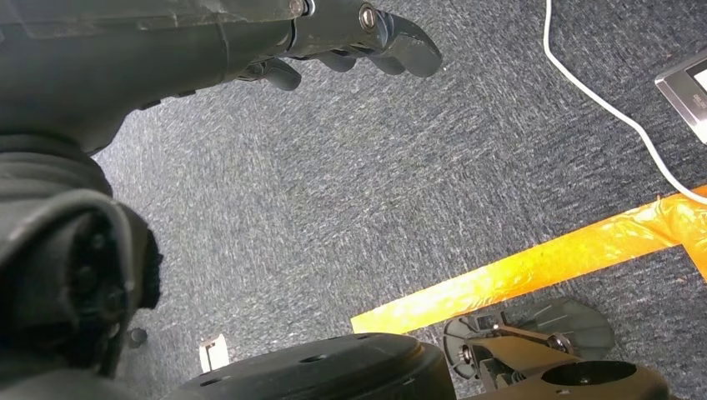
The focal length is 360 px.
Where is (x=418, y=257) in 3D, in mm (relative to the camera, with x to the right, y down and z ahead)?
(118, 102, 656)

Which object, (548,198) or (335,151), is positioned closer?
(548,198)

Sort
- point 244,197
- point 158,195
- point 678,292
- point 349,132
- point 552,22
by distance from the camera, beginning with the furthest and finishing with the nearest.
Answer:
1. point 158,195
2. point 244,197
3. point 349,132
4. point 552,22
5. point 678,292

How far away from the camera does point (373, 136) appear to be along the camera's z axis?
2.451ft

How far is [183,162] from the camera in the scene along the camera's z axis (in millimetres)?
1281

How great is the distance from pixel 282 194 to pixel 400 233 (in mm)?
370

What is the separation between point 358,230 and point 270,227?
0.963 ft

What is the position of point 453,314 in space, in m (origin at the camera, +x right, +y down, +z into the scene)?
(0.167, 0.188, 0.602)

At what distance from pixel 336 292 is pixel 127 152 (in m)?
1.337

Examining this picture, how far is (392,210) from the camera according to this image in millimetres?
701

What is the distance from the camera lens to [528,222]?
0.541 meters

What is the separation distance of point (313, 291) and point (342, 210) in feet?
0.650

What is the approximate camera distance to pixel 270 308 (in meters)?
0.901

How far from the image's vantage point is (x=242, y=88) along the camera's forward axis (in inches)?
42.59

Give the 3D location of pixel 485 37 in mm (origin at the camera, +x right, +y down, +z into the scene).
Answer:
(225, -280, 612)

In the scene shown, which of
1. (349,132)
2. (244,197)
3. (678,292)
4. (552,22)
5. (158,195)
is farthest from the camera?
(158,195)

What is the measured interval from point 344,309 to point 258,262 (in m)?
0.317

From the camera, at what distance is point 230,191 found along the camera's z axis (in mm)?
1078

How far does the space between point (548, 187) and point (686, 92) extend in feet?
0.627

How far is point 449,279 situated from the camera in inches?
24.12

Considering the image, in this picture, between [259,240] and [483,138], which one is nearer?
[483,138]

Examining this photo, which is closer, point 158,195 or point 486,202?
point 486,202

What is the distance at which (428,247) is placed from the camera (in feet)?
2.115
